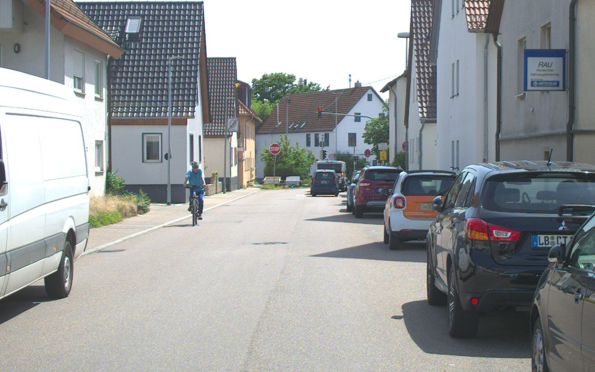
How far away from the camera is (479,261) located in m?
10.1

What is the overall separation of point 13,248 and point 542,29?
57.8 feet

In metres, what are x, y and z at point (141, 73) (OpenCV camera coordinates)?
(-7.28, -5.19, 54.71)

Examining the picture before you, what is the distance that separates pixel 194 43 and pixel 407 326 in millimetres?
45497

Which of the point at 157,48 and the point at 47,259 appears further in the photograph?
the point at 157,48

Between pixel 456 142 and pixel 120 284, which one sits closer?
pixel 120 284

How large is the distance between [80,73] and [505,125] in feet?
42.3

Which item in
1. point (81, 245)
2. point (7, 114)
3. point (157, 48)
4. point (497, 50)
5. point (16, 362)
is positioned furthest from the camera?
point (157, 48)

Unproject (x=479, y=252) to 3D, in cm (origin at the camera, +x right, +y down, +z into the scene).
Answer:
(155, 56, 1003)

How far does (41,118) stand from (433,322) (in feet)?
15.4

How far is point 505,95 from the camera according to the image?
35.8m

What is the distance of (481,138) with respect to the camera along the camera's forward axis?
3727cm

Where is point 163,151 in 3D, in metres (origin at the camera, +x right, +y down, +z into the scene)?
(-6.14, -1.57, 53.89)

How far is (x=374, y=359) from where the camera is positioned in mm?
9460

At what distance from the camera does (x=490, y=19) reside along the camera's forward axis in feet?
116

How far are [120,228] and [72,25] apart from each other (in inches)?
236

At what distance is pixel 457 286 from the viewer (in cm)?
1086

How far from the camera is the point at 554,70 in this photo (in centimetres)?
2237

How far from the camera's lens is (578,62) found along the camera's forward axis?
73.8 ft

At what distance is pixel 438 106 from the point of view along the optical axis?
5246 cm

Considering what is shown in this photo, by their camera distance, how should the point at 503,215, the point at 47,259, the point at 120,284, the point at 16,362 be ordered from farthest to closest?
the point at 120,284 → the point at 47,259 → the point at 503,215 → the point at 16,362

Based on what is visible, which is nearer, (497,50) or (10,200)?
(10,200)

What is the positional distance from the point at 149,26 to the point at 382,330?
46.8m
